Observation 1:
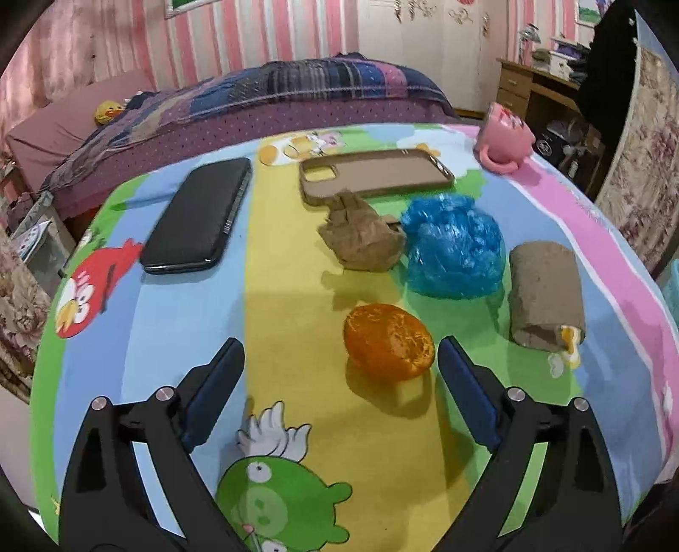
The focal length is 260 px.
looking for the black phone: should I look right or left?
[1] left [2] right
1
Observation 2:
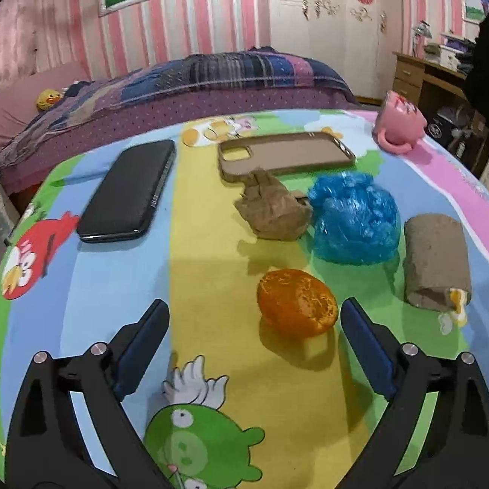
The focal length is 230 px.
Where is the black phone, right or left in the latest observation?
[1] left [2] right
1
